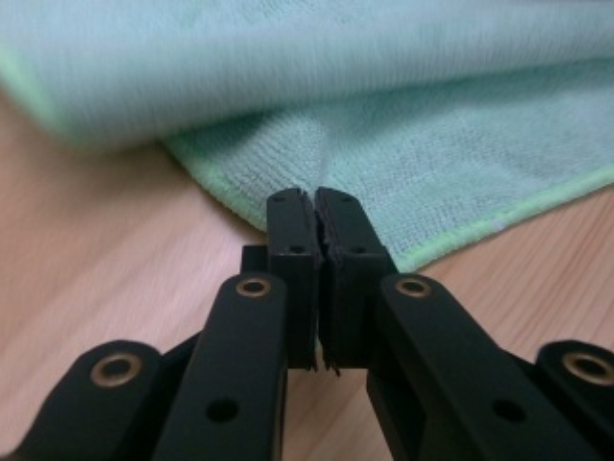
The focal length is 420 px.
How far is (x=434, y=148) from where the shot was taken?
13.8 cm

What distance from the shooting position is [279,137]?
0.117m

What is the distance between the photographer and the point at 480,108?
5.93 inches

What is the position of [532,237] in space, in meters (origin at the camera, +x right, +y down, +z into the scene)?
(0.073, 0.002, 0.140)

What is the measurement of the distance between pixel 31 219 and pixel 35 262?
0.043ft

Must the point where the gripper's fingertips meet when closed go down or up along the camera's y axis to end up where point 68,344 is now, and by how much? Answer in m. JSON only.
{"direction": "down", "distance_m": 0.022}

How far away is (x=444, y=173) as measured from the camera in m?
0.134

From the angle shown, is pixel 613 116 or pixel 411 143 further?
pixel 613 116

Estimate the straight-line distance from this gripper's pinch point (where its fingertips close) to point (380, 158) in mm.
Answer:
40

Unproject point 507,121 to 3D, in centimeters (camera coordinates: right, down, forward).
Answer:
(7.1, -3.8, 15.1)

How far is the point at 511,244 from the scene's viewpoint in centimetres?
13.8

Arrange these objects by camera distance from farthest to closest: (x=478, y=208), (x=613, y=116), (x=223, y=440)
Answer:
(x=613, y=116)
(x=478, y=208)
(x=223, y=440)

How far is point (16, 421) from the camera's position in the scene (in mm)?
97

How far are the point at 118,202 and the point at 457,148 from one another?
10.9 centimetres

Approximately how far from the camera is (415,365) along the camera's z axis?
0.203 feet

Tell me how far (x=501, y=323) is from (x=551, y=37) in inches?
4.04

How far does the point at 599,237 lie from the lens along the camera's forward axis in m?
0.144

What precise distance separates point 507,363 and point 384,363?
2.6 cm

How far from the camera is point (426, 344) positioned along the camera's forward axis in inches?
2.45

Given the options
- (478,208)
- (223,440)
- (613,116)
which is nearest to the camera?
(223,440)

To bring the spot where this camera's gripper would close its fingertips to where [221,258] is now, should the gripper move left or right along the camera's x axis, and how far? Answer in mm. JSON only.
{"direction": "left", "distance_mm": 28}

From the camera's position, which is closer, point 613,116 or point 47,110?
point 47,110

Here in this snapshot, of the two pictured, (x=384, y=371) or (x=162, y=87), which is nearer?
(x=384, y=371)

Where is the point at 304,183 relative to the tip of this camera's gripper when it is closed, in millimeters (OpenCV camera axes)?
(-4, -20, 1)

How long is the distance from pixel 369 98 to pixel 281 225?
0.066 m

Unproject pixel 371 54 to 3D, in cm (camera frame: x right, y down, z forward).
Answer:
(1.9, -5.2, 12.5)
